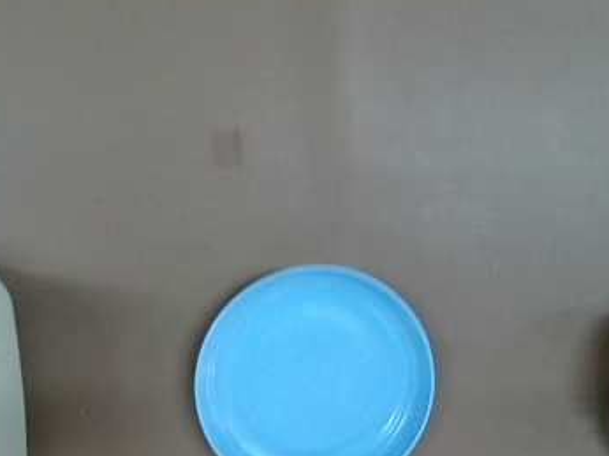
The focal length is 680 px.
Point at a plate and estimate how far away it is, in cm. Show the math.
Location: (315, 370)
Opposite edges: (194, 383), (433, 383)
Apparent size = 433 - 194 = 239 px
Real size ≈ 19.8 cm
Distance from the camera = focal length * real size / apparent size = 680 * 19.8 / 239 = 56.3 cm
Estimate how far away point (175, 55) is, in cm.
54.0
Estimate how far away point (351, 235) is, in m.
0.567
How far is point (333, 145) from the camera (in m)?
0.557
